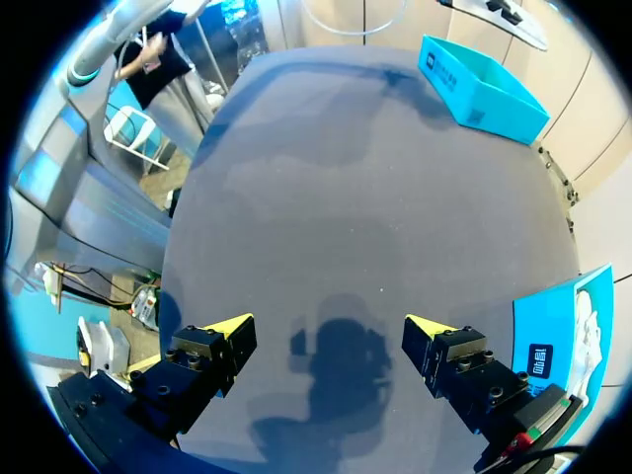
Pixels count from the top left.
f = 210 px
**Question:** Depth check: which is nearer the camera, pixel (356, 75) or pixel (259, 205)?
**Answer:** pixel (259, 205)

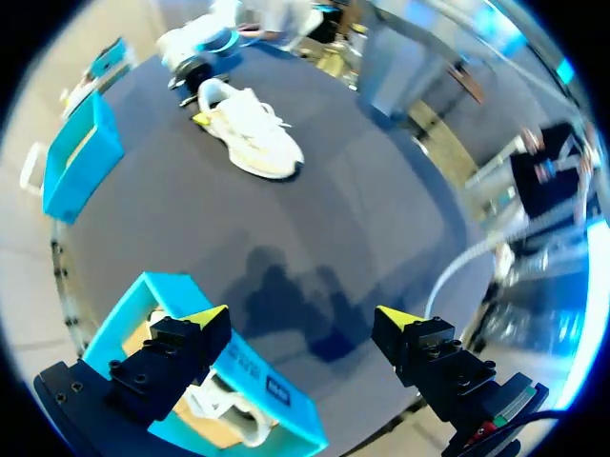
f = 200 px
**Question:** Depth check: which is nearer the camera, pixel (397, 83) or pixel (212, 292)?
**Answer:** pixel (212, 292)

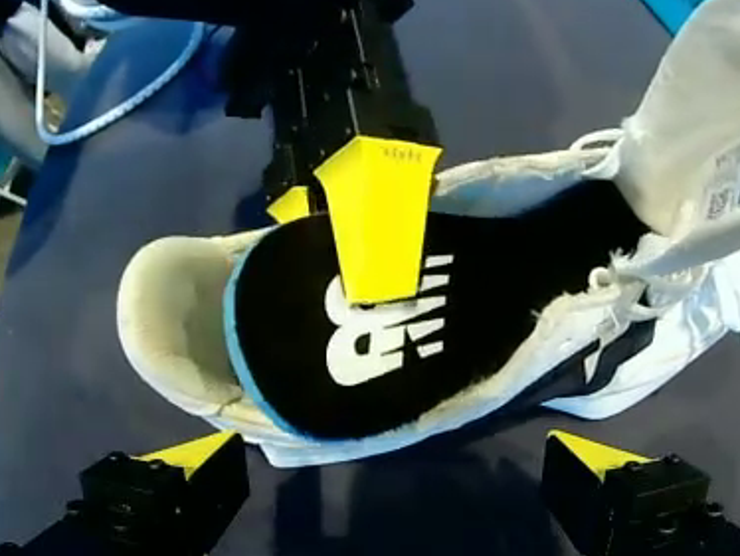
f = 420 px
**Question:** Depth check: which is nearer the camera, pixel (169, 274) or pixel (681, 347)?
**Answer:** pixel (169, 274)

